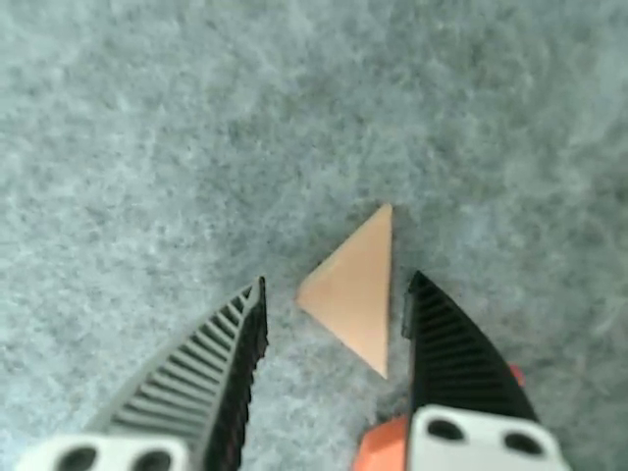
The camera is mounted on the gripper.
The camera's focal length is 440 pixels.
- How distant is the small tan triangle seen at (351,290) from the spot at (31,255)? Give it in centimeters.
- about 8.9 cm
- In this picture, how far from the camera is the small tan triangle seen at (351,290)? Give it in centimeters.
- about 11.8 cm
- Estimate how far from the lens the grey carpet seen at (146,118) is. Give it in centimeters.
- about 10.9 cm
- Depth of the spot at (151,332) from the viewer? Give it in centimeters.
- about 13.1 cm
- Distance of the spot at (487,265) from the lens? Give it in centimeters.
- about 12.3 cm
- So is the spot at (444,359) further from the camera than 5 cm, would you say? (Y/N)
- Y
